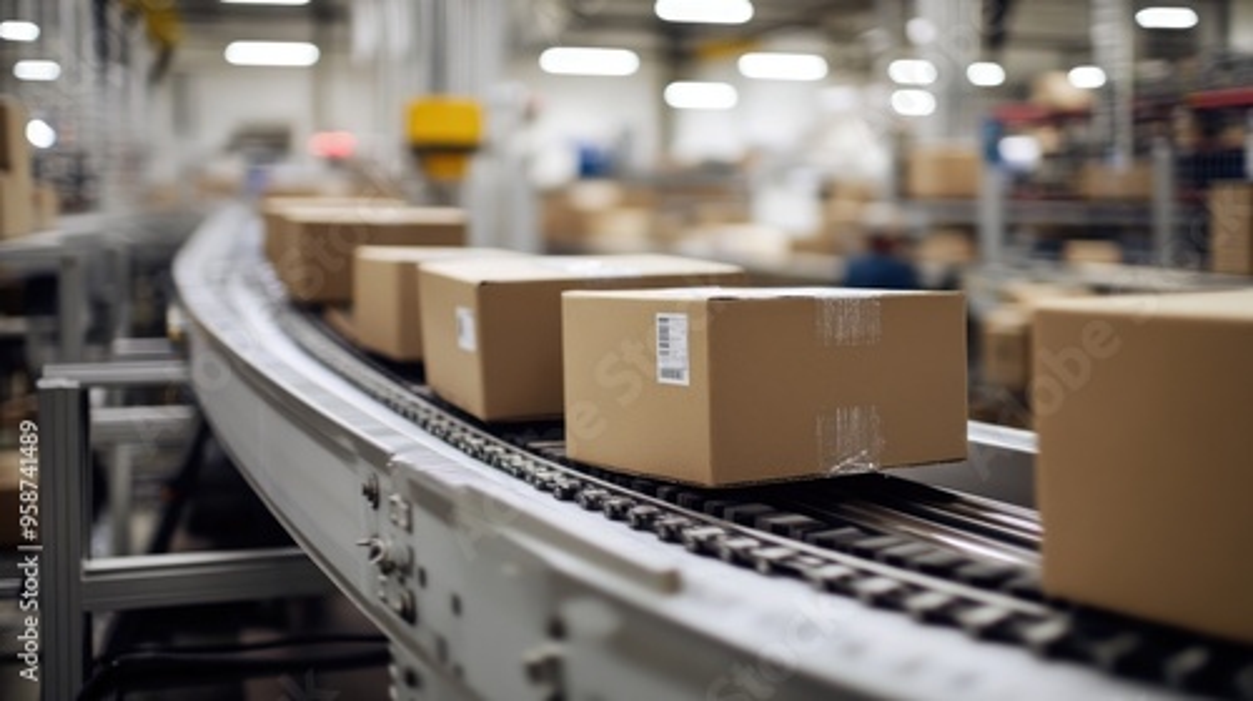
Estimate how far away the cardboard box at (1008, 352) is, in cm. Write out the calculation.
Opposite edges: (1010, 303), (1010, 390)
Real size ~ 37.6 cm
Size in pixels = 390 - 303 = 87 px
Focal length ~ 1340 px
Depth = focal length * real size / size in pixels = 1340 * 37.6 / 87 = 579.1 cm
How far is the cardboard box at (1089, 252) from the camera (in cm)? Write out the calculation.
Opposite edges: (1063, 251), (1121, 251)
Real size ~ 32.8 cm
Size in pixels = 1121 - 1063 = 58 px
Depth = focal length * real size / size in pixels = 1340 * 32.8 / 58 = 757.8 cm
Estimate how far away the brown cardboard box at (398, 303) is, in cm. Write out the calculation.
Opposite edges: (354, 253), (523, 255)
Real size ~ 33.0 cm
Size in pixels = sqrt((523 - 354)**2 + (255 - 253)**2) = 169 px
Depth = focal length * real size / size in pixels = 1340 * 33.0 / 169 = 261.7 cm
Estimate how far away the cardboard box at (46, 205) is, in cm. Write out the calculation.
Opposite edges: (45, 181), (46, 229)
Real size ~ 16.2 cm
Size in pixels = sqrt((46 - 45)**2 + (229 - 181)**2) = 48 px
Depth = focal length * real size / size in pixels = 1340 * 16.2 / 48 = 452.2 cm
